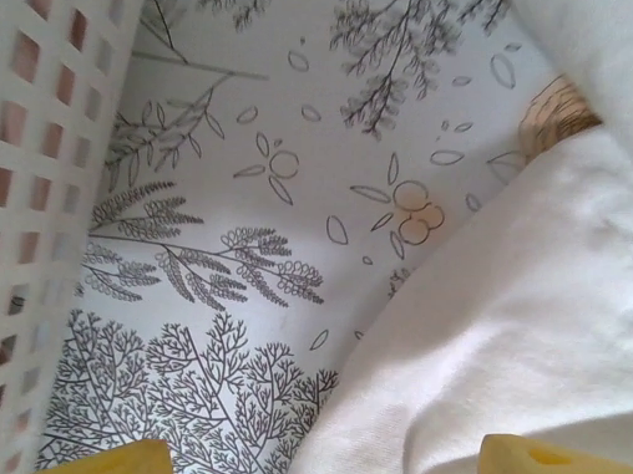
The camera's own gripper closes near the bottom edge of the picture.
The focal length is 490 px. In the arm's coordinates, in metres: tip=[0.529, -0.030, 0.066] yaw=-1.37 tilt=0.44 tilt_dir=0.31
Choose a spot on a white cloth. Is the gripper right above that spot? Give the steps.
White cloth: pixel (551, 324)
Where the gripper would land: (331, 409)
Error right in the image ~ 0.061 m
Error up in the image ~ 0.021 m
Image right, in the arm's axes = (cos(yaw), sin(yaw)) = (cos(-1.37), sin(-1.37)) = (0.199, -0.980)
Image up, in the arm's axes = (-sin(yaw), cos(yaw)) = (0.980, 0.199)
Move = error right * image right + error up * image up = 0.061 * (0.199, -0.980) + 0.021 * (0.980, 0.199) = (0.033, -0.056) m
Goal = tip + move = (0.529, -0.030) + (0.033, -0.056) = (0.562, -0.086) m
Length of the move = sqrt(0.033**2 + (-0.056)**2) = 0.065 m
Lined up (within 0.02 m)? 0.065 >= 0.02, so no
